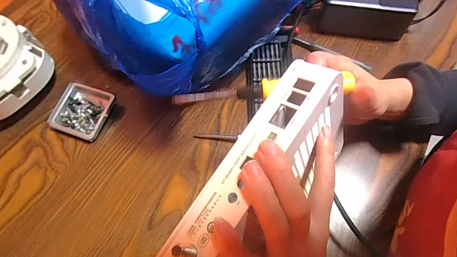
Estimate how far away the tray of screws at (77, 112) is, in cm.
35.1
